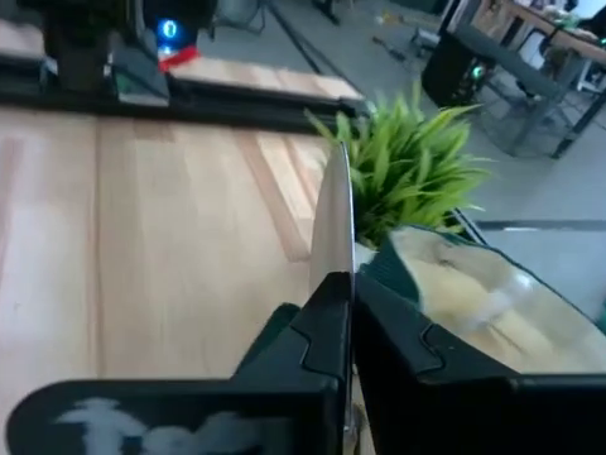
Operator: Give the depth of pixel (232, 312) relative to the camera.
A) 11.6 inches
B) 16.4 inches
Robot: A
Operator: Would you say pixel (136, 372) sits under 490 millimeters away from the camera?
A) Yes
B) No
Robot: A
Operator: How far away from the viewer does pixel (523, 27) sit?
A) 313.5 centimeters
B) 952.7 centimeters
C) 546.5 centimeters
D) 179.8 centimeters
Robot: A
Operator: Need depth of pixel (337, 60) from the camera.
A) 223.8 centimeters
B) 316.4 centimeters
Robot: B
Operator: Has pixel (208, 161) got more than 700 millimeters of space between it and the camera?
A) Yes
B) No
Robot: B
